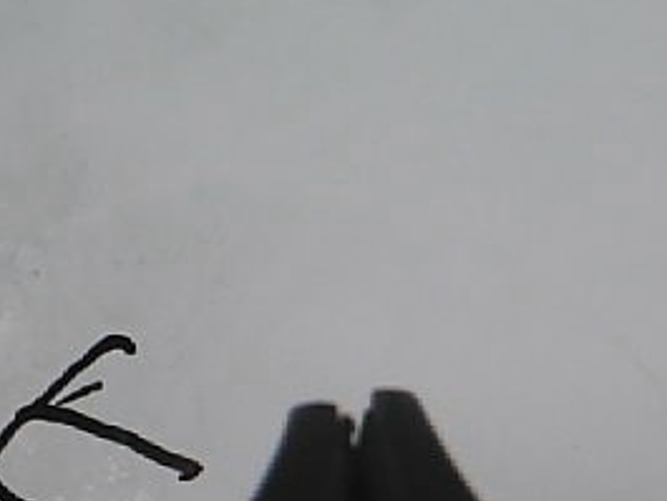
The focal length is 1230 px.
Q1. Between the point at column 509, row 147 and the point at column 46, row 66, what's closest to the camera?
A1. The point at column 509, row 147

Q2. How far do you reckon the point at column 648, row 253 is from the point at column 76, row 16?
A2. About 8.3 inches

Q3. distance from the point at column 257, row 308 to the point at column 46, row 66?
A3. About 5.0 inches

